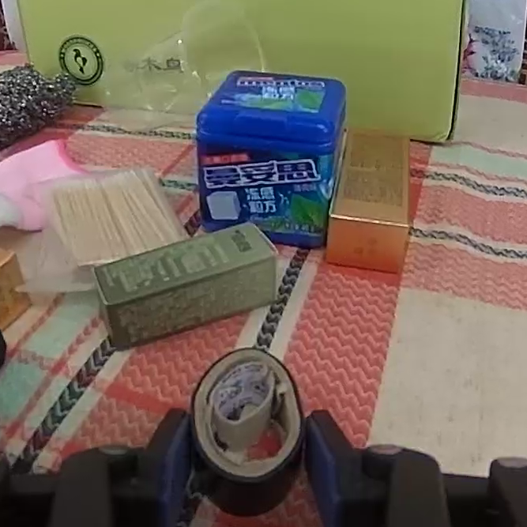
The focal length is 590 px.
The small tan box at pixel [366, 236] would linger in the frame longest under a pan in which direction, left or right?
Right.

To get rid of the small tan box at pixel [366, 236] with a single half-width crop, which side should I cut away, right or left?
Right.

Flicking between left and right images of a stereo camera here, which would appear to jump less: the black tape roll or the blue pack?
The blue pack.

